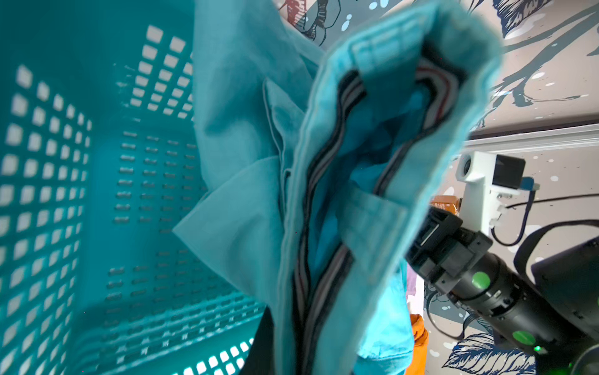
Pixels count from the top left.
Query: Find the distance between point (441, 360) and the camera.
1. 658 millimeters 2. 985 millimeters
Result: 1. 658 millimeters
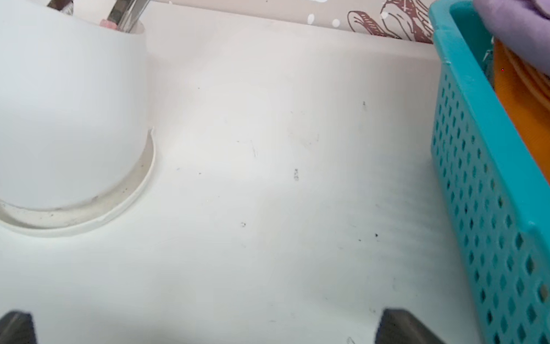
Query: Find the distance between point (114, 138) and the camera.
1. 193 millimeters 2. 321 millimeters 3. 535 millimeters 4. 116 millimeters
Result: 1. 193 millimeters
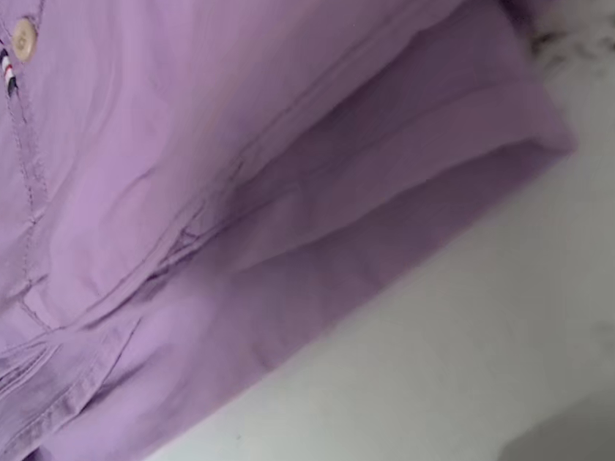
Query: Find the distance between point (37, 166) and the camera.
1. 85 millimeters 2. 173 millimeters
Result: 2. 173 millimeters
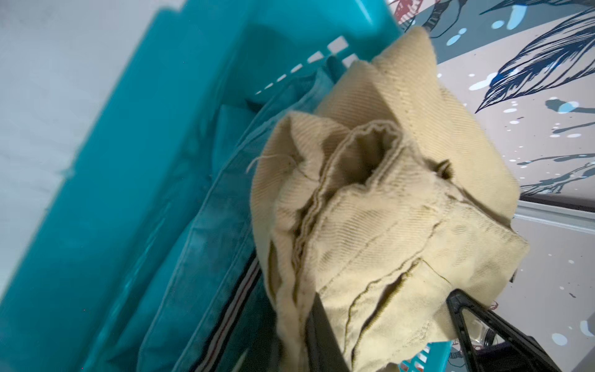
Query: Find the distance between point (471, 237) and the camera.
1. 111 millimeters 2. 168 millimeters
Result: 2. 168 millimeters
